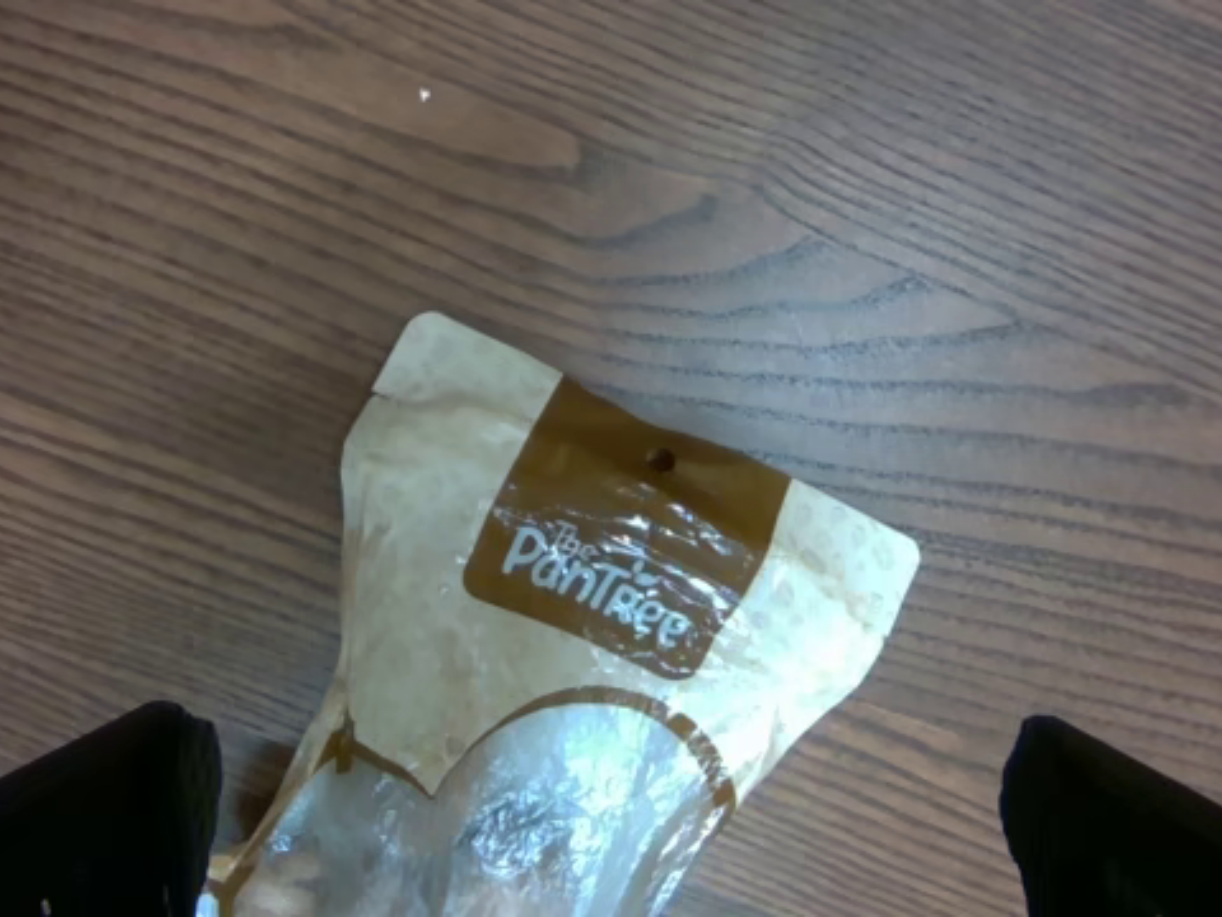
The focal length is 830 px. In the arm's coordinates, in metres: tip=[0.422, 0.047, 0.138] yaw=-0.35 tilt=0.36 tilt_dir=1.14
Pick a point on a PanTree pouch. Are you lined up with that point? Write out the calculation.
PanTree pouch: at (619, 599)
Where the gripper would land: (588, 546)
Offset right in the image ≈ 0.009 m
Offset up in the image ≈ -0.015 m
Image right, in the arm's axes = (cos(yaw), sin(yaw)) = (cos(-0.35), sin(-0.35)) = (0.939, -0.343)
Image up, in the arm's axes = (-sin(yaw), cos(yaw)) = (0.343, 0.939)
Move = offset right * image right + offset up * image up = 0.009 * (0.939, -0.343) + (-0.015) * (0.343, 0.939) = (0.003, -0.017) m
New position = tip + move = (0.422, 0.047) + (0.003, -0.017) = (0.425, 0.030) m
Length of the move = sqrt(0.003^2 + (-0.017)^2) = 0.017 m
Lined up (within 0.02 m)? 0.017 < 0.02, so yes
